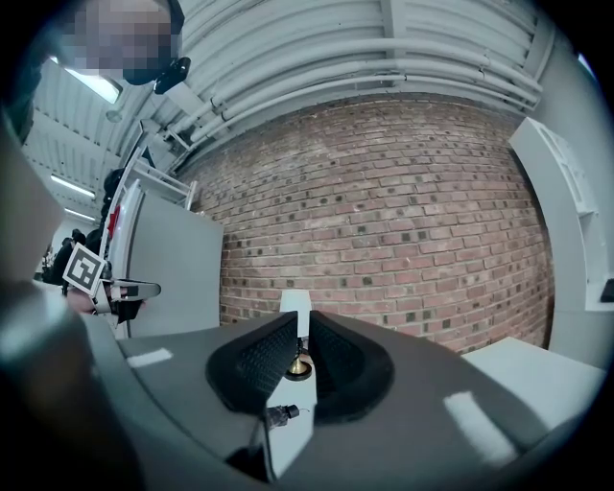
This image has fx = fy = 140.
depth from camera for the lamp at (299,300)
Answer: The camera is 53.5 cm from the lamp at (299,300).
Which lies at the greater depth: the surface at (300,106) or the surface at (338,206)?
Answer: The surface at (300,106), it's more distant.
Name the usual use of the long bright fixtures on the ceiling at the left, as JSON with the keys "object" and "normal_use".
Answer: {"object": "ceiling light", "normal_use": "lighting a room"}
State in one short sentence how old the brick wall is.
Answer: The photo can't show how old the brick wall is.
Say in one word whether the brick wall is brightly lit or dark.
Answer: Bright
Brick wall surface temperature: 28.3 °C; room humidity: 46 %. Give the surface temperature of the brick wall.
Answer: 28.3 °C
